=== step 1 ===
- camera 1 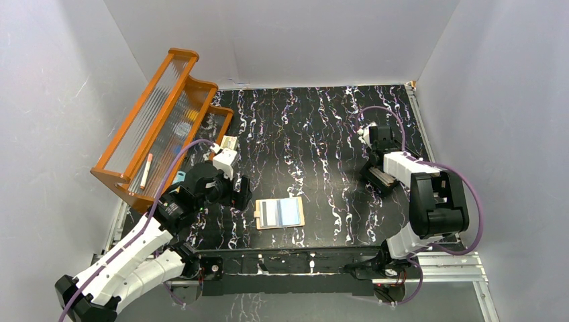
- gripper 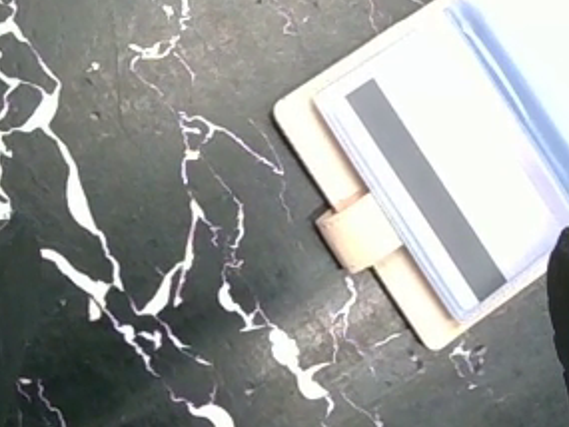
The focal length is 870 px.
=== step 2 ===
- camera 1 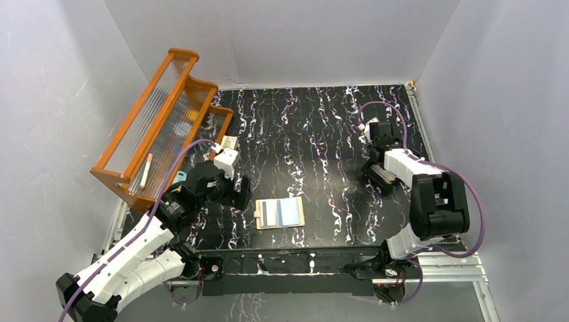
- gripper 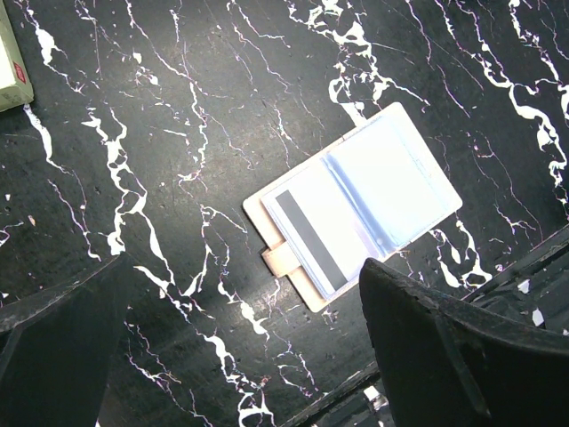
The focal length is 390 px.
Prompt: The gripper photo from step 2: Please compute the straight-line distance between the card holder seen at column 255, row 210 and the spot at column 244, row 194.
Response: About 1.5 centimetres, straight-line.

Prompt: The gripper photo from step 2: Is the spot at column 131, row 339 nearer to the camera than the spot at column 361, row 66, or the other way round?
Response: Looks like the spot at column 131, row 339.

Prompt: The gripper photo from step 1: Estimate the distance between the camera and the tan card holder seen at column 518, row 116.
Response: About 30.6 centimetres.

